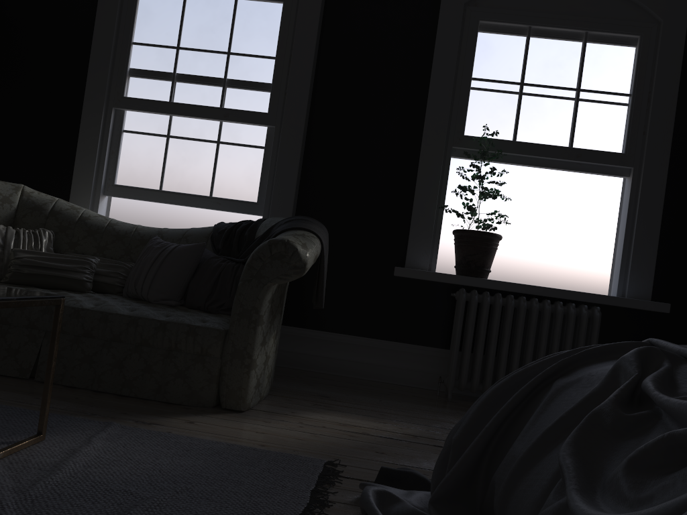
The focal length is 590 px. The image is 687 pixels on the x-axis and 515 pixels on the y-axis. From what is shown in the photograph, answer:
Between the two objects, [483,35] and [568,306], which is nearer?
[568,306]

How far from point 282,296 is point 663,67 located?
336 cm

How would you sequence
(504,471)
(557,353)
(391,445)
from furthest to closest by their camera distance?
(391,445)
(557,353)
(504,471)

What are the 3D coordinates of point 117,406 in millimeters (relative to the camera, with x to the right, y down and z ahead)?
(-1115, 675, 2937)

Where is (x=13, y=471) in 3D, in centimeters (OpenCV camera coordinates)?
(-108, 66, 194)

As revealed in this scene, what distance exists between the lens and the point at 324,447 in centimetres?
271

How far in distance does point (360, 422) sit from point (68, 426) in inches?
58.7

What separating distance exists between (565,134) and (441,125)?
96cm

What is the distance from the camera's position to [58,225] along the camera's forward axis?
425 centimetres

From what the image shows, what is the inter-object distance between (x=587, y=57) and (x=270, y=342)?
3.29m

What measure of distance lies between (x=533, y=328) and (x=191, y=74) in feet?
11.0

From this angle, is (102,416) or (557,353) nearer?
(557,353)

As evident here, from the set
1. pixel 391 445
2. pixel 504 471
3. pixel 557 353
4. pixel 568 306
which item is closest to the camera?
pixel 504 471

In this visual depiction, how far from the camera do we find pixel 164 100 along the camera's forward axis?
4.86m

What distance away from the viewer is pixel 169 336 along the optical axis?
125 inches

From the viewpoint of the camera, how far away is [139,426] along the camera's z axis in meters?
2.65

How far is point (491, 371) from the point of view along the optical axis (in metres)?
4.28

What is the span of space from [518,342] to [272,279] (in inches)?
80.5

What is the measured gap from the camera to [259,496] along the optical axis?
6.62 feet

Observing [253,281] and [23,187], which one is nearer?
[253,281]

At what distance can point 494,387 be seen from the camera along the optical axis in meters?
2.13

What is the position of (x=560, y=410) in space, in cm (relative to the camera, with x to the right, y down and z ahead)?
(63, 41, 172)

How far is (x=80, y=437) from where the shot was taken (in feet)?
7.77
